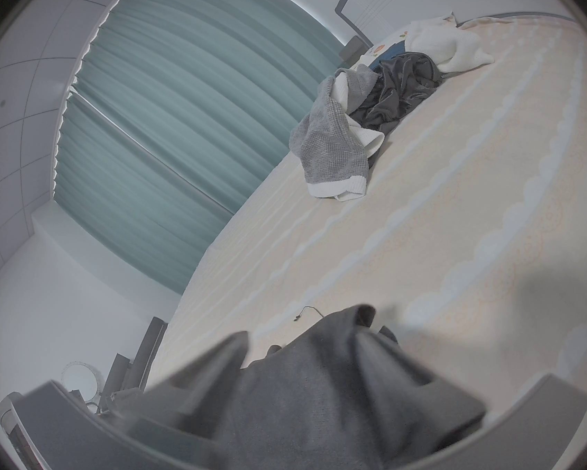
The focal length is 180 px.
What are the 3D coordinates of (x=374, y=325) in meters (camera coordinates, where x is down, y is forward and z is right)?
(0.063, 0.111, 0.056)

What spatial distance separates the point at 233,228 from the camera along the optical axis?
2.966 feet

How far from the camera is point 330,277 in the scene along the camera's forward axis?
0.171m

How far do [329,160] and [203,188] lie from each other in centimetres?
157.8

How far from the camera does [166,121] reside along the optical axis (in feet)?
3.829

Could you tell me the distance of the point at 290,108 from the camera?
4.002ft

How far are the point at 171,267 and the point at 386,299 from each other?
249.9cm

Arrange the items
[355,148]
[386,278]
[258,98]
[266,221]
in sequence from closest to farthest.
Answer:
[386,278] → [355,148] → [266,221] → [258,98]

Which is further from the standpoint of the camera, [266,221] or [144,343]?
[144,343]

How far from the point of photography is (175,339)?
56.1 cm

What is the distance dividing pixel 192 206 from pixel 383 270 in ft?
6.029

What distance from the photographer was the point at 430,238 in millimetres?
112

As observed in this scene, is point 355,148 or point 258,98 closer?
point 355,148

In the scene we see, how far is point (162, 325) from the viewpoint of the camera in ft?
6.031

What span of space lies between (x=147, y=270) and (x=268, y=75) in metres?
2.588

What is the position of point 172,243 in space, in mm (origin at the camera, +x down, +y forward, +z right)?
(89, 1815, -1378)

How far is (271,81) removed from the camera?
1.095 meters

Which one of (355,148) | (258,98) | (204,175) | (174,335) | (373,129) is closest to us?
(355,148)

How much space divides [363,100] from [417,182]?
0.634ft

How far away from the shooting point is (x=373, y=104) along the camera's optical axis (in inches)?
9.78

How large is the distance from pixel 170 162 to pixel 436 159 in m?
1.833

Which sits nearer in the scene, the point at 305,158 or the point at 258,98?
the point at 305,158

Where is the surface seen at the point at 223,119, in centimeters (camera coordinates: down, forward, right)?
(-90.8, 122.8, -55.1)
